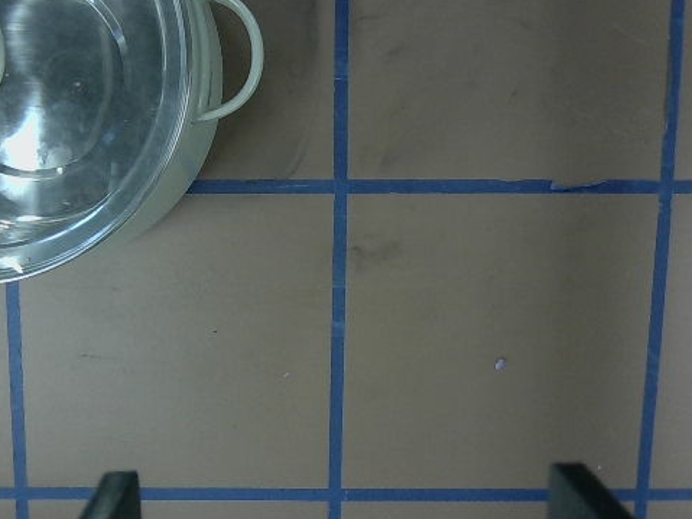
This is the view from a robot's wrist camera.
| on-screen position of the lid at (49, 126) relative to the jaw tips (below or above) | Above. |
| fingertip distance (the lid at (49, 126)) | 29.7 centimeters. |
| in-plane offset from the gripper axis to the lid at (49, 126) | Left 15.1 centimeters and up 9.9 centimeters. |
